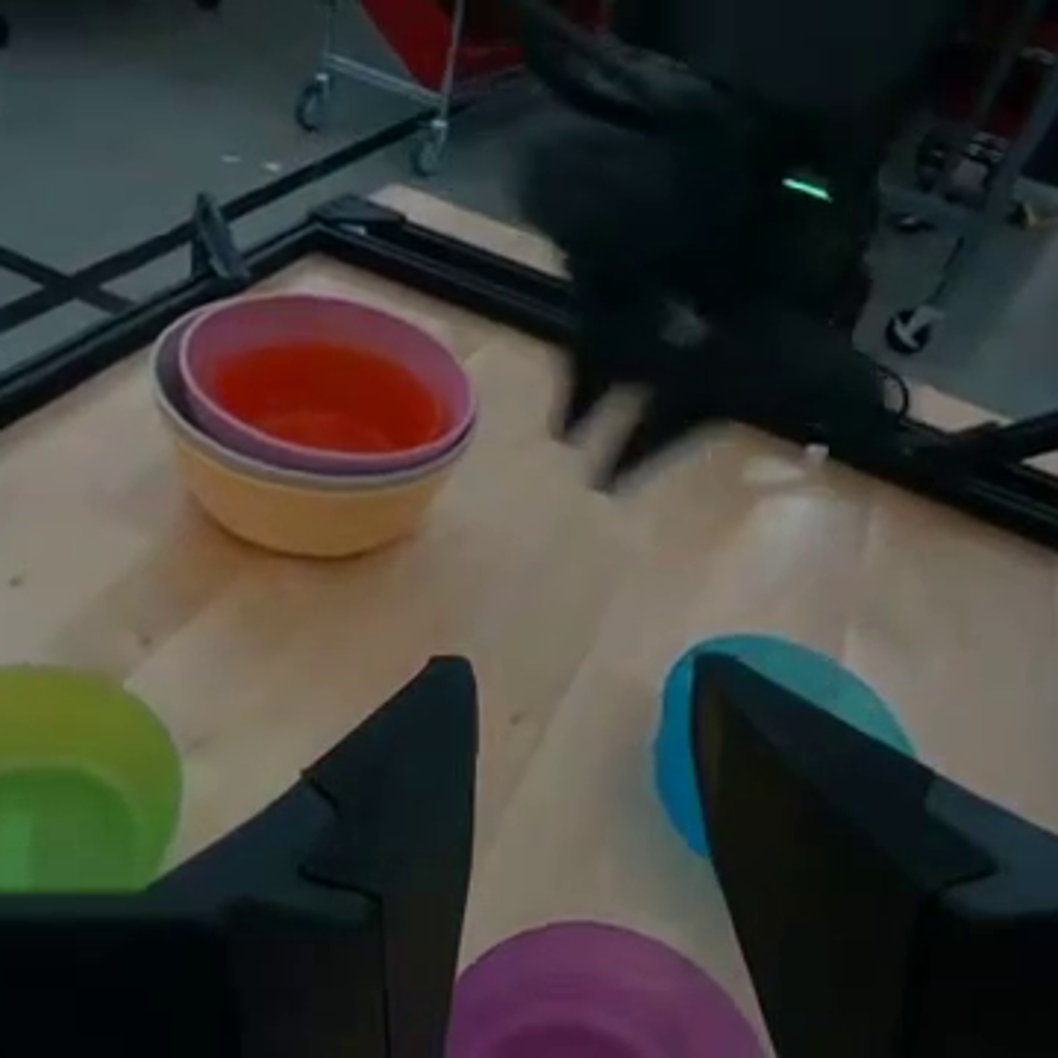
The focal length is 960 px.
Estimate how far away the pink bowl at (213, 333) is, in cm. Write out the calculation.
Actual span ~ 14.5 cm
Edge pixels: (184, 375), (472, 395)
Apparent span = sqrt((472 - 184)**2 + (395 - 375)**2) = 289 px
Depth = focal length * actual span / apparent span = 960 * 14.5 / 289 = 48.2 cm
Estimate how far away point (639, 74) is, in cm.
27.9
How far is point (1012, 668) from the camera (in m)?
0.55
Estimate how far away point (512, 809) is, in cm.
40.8
